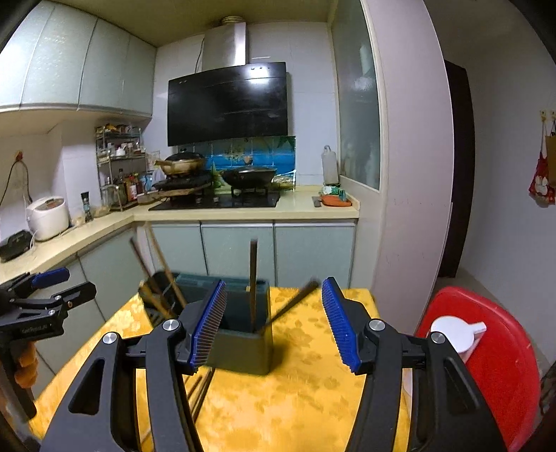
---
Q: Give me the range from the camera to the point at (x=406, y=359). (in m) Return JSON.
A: {"estimate_m": 0.06}
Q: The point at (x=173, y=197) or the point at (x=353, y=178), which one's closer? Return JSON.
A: {"estimate": "point at (x=353, y=178)"}
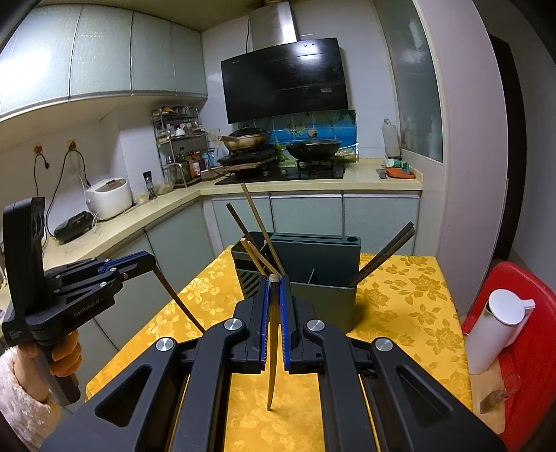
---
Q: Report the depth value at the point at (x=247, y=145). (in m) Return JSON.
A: {"estimate_m": 1.22}
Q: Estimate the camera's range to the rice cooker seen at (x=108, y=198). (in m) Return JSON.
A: {"estimate_m": 0.88}
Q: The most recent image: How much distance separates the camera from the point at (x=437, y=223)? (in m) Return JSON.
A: {"estimate_m": 0.66}
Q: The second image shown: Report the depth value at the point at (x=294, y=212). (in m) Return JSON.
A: {"estimate_m": 1.09}
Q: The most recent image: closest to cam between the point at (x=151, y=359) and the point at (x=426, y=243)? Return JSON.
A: {"estimate": "point at (x=151, y=359)"}
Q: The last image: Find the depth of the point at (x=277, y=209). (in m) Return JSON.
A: {"estimate_m": 1.11}
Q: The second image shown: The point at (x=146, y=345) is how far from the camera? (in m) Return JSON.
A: {"estimate_m": 0.34}
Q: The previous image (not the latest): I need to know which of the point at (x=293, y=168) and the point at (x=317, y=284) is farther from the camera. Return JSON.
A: {"estimate": "point at (x=293, y=168)"}
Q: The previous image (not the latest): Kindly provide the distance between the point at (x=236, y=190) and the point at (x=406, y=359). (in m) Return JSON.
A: {"estimate_m": 1.30}
